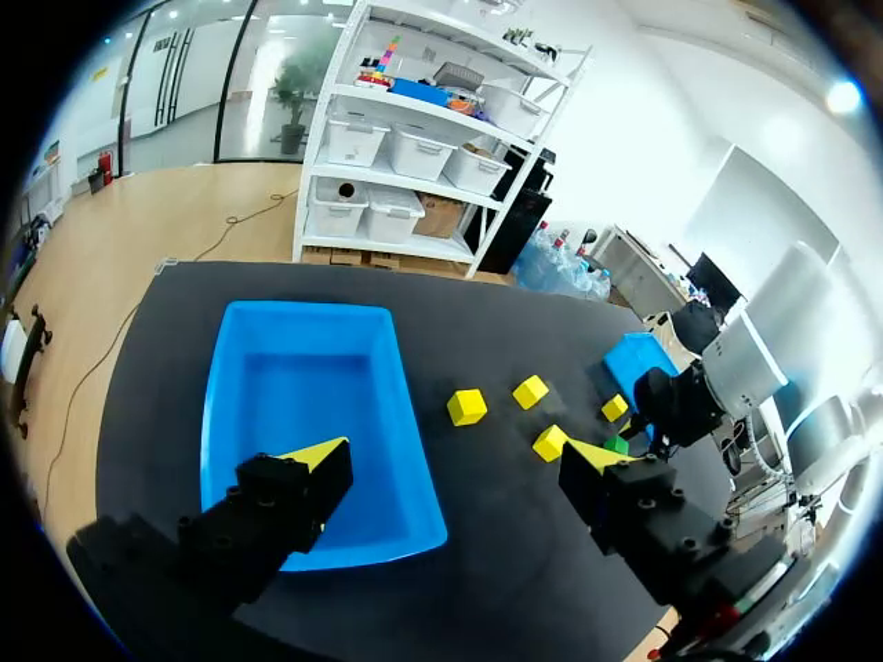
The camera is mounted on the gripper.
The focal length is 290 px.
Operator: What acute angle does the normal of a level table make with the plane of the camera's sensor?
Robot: approx. 42°
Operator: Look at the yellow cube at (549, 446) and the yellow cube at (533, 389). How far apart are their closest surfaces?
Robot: approx. 1.6 inches
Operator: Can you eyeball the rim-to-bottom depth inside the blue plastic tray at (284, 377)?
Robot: approx. 2.6 inches
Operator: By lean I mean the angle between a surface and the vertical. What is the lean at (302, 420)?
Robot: approx. 90°
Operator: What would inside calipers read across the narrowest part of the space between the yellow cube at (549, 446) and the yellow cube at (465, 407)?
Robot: approx. 3.1 inches
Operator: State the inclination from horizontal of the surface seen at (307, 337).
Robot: approx. 87°
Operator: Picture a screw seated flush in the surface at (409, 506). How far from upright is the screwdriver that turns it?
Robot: approx. 84°
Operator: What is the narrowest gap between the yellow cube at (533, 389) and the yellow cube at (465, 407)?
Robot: approx. 2.8 inches
